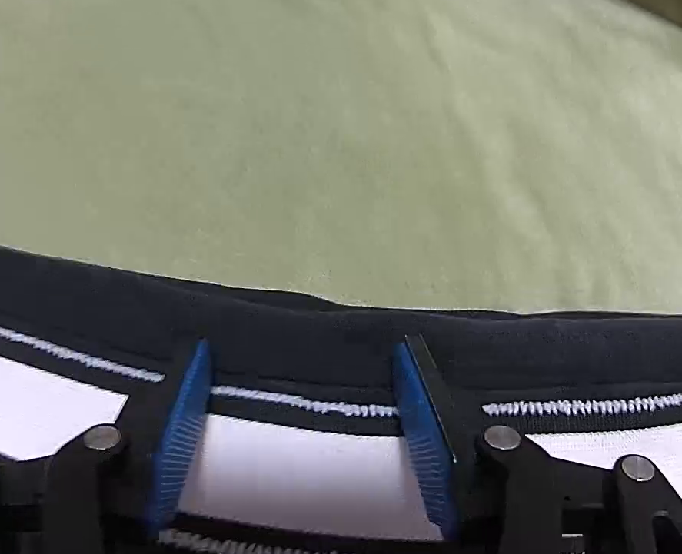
Between the spot at pixel (x=471, y=61) and the spot at pixel (x=480, y=296), the one more in the foreground is the spot at pixel (x=480, y=296).
The distance from the camera to the spot at pixel (x=479, y=343) comes out to 11.8 centimeters.
The spot at pixel (x=641, y=80) is farther from the camera than the spot at pixel (x=484, y=343) by 13.2 centimeters.
Along the camera's viewing axis, the spot at pixel (x=480, y=22) is 25.1 centimeters out.
Straight-line distance, the spot at pixel (x=641, y=80) to the spot at pixel (x=484, y=343): 25.5 centimeters.
The spot at pixel (x=637, y=346) lies at roughly 11.5 centimeters from the camera.
The direct distance between the spot at pixel (x=637, y=346) and the spot at pixel (x=480, y=296) works out to 5.4 centimeters.
